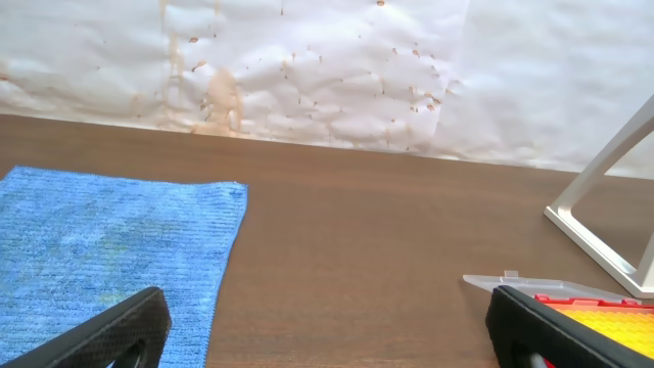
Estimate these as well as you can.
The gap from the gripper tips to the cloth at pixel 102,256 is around 30.6 cm.
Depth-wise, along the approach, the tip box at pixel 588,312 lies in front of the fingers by 13.4 cm.
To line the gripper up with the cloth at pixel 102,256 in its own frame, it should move 22.1 cm left and 12.8 cm down.
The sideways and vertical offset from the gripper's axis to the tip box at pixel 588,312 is 20.7 cm right and 13.5 cm down.
